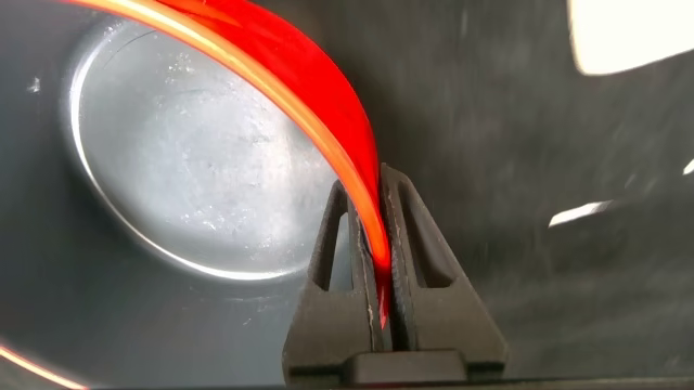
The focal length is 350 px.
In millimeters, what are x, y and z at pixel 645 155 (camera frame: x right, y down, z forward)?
(171, -21, 194)

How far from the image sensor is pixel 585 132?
190mm

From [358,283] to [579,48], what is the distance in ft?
0.58

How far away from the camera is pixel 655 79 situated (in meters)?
0.18

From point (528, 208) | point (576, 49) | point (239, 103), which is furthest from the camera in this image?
point (528, 208)

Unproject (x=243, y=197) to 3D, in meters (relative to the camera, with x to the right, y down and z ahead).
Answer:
(-0.046, 0.002, 0.166)

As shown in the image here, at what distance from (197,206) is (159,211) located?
20mm

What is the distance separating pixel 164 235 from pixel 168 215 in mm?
12

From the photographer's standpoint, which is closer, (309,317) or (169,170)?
(309,317)

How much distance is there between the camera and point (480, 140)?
0.19 meters

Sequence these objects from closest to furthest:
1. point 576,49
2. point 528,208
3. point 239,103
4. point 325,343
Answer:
1. point 325,343
2. point 239,103
3. point 576,49
4. point 528,208

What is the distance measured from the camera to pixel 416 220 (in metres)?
0.09

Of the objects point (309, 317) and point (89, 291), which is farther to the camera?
point (89, 291)

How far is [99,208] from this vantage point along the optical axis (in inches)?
6.56

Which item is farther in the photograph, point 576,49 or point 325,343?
point 576,49

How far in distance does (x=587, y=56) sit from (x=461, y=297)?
0.17 metres

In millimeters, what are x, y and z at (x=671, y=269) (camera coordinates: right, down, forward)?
(210, 48, 220)

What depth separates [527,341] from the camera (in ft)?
0.80

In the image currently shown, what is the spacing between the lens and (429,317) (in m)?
0.07

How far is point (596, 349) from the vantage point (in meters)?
0.25

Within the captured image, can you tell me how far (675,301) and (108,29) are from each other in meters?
0.35

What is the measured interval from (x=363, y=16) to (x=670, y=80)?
0.16 meters

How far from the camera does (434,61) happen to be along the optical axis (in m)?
0.18
